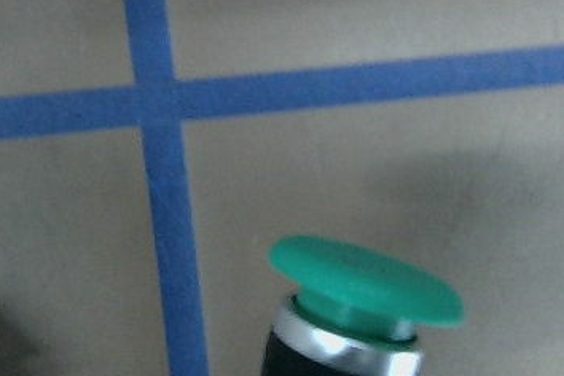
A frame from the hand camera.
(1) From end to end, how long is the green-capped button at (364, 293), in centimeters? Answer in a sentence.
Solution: Lengthwise, the green-capped button at (364, 293) comes in at around 3.8 centimeters.
